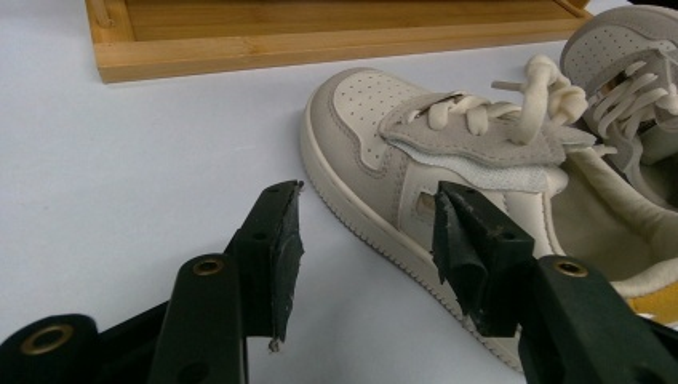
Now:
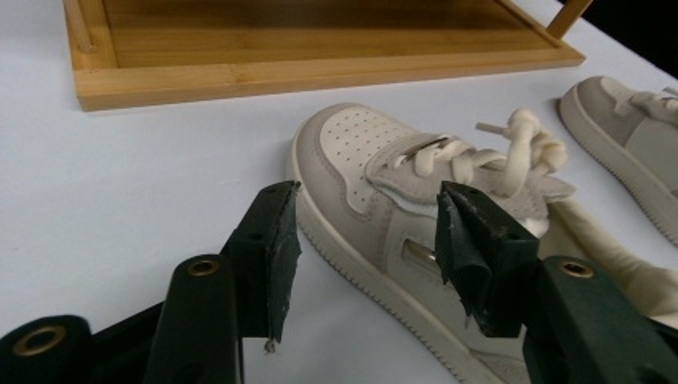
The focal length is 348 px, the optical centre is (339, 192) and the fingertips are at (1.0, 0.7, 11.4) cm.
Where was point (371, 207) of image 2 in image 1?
[385, 162]
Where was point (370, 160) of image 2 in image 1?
[383, 119]
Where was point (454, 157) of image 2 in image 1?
[469, 109]
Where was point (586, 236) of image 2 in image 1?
[606, 189]
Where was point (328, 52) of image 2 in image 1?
[341, 23]
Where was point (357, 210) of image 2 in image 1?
[371, 167]
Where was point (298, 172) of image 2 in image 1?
[312, 133]
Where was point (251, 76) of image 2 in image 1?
[265, 47]
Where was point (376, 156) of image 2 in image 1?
[390, 114]
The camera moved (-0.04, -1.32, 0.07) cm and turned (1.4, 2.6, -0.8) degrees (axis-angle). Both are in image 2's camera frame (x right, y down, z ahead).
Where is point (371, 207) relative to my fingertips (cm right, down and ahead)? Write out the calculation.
Match in image 1: (385, 162)
Lens distortion: small
Without the rotation = (385, 162) rotated by (-1.4, -2.6, 0.8) degrees = (369, 171)
Parallax in y = 171 - 207 = -36 px
Pixels from centre = 171 - 192 = -21 px
Depth = (focal length * move down - pixels from centre * move ahead) / parallax = (348 * (-1.32) - (-21) * 0.07) / (-36) = (-459.36 - (-1.47)) / (-36) = -457.89 / (-36) = 12.7 cm
Right of the camera = (x - centre x) * depth / focal length = (371 - 339) * 12.7 / 348 = 1.2 cm
Down from the camera = (y - centre y) * depth / focal length = (207 - 192) * 12.7 / 348 = 0.5 cm
Offset = (right, down, depth) - fingertips = (1.2, 0.5, 12.7) - (1.0, 0.7, 11.4) = (0.2, -0.2, 1.3) cm
Would the fingertips close on that exact spot? maybe
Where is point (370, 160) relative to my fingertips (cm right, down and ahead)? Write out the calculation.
Match in image 1: (383, 119)
Lens distortion: small
Without the rotation = (383, 119) rotated by (-1.4, -2.6, 0.8) degrees = (368, 129)
Parallax in y = 129 - 160 = -31 px
Pixels from centre = 129 - 192 = -63 px
Depth = (focal length * move down - pixels from centre * move ahead) / parallax = (348 * (-1.32) - (-63) * 0.07) / (-31) = (-459.36 - (-4.41)) / (-31) = -454.95 / (-31) = 14.7 cm
Right of the camera = (x - centre x) * depth / focal length = (370 - 339) * 14.7 / 348 = 1.3 cm
Down from the camera = (y - centre y) * depth / focal length = (160 - 192) * 14.7 / 348 = -1.4 cm
Offset = (right, down, depth) - fingertips = (1.3, -1.4, 14.7) - (1.0, 0.7, 11.4) = (0.3, -2.1, 3.3) cm
Would the fingertips close on that exact spot? no
